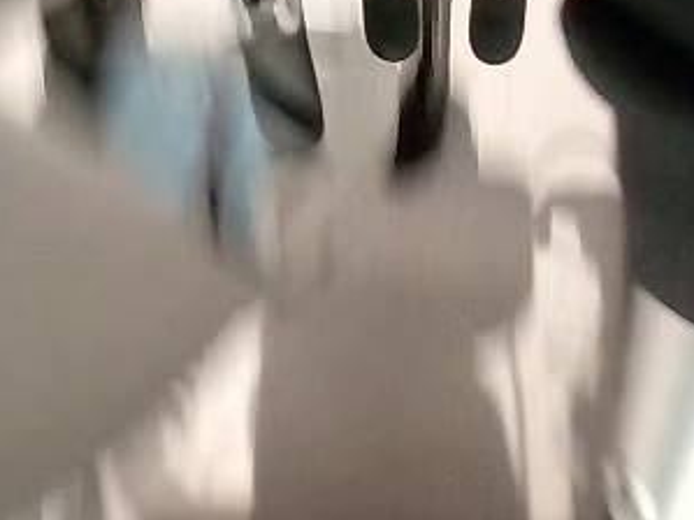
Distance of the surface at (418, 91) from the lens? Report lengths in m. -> 0.577 meters
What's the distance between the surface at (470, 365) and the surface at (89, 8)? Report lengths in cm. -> 43.3 centimeters
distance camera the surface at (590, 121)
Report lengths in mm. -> 572 millimeters
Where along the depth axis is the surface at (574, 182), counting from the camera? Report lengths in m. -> 0.583 meters
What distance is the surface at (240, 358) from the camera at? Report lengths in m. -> 0.714 meters
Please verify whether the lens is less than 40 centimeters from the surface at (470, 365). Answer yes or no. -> No
